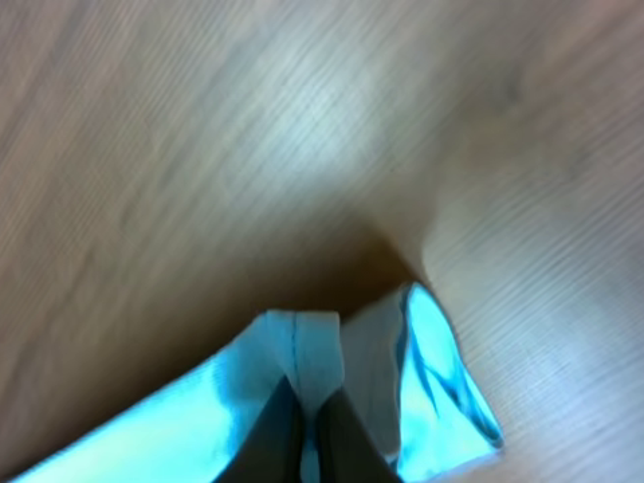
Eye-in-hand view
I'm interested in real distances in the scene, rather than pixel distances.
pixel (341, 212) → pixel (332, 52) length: 8.6 cm
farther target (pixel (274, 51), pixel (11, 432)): Pixel (11, 432)
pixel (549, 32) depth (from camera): 20.9 cm
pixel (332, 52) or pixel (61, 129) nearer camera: Pixel (332, 52)
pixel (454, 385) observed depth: 27.5 cm
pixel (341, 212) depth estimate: 25.2 cm
